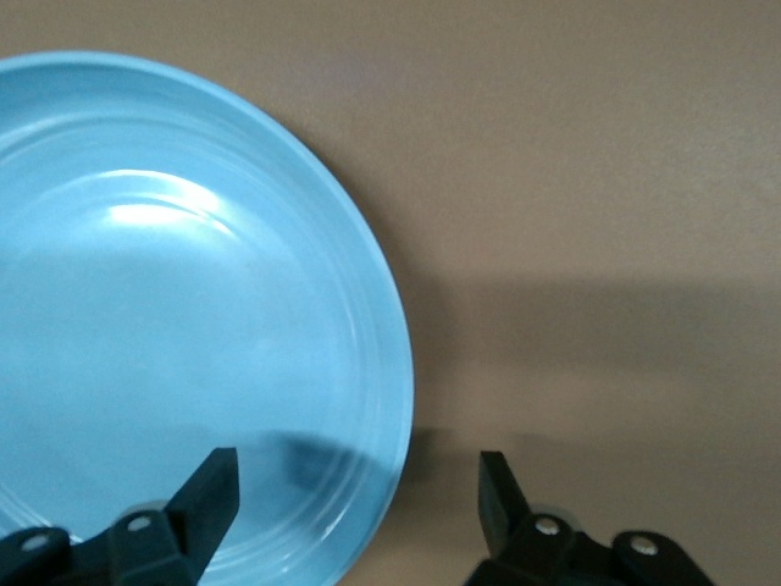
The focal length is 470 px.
Right now, the blue plate at pixel x=199, y=298 is 8.2 cm from the gripper tips.
